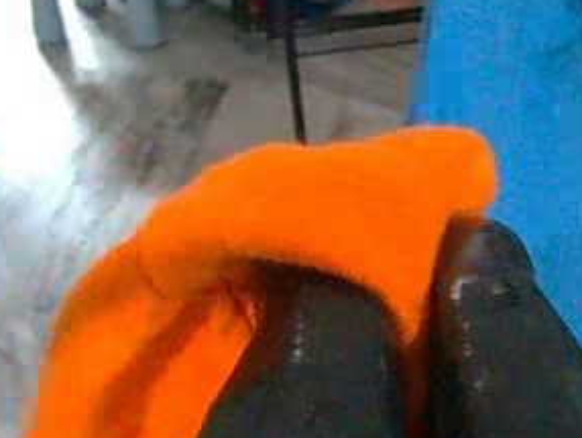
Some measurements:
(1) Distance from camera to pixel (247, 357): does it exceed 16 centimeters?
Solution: No
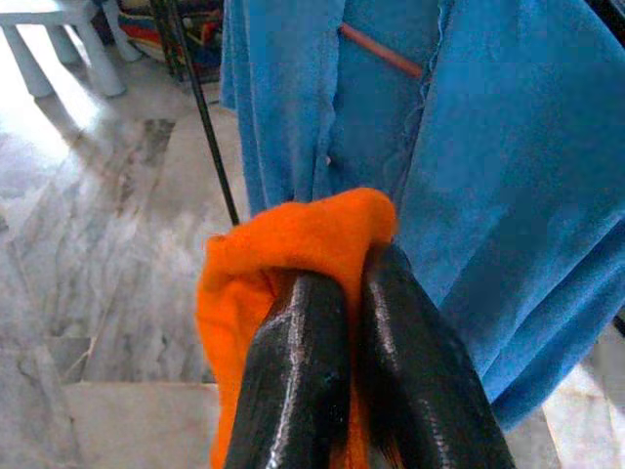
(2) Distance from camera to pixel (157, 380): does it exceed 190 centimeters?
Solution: No
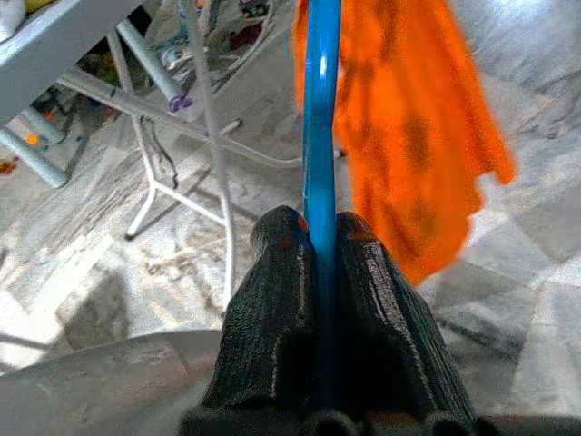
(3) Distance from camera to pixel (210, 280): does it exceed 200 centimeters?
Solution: No
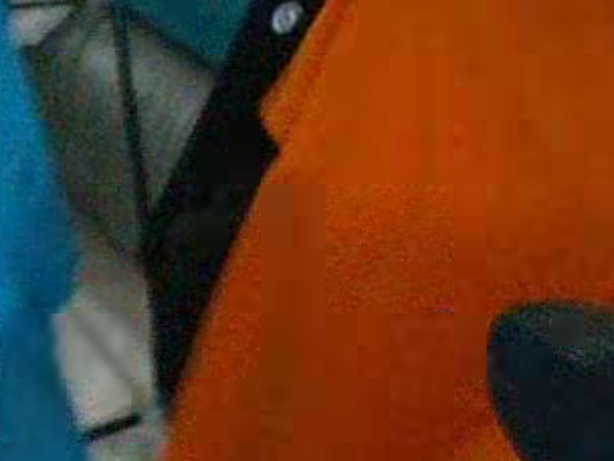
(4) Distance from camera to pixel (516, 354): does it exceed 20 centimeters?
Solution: No
